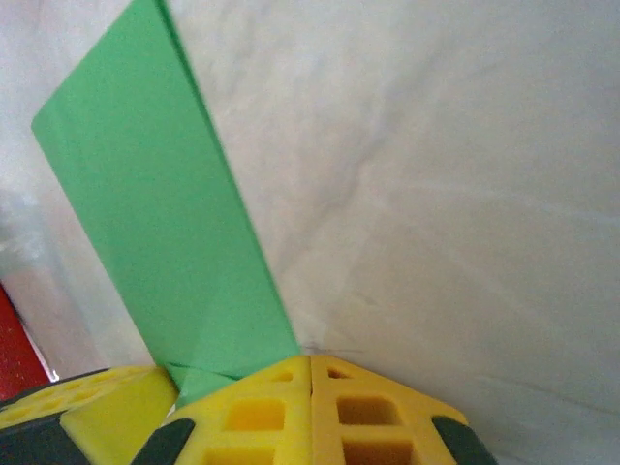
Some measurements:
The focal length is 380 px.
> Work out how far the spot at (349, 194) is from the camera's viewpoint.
6.9cm
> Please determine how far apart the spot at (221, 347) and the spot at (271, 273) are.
4.4cm
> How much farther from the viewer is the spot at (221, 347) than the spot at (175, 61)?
3.7cm
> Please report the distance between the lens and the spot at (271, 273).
9.1cm
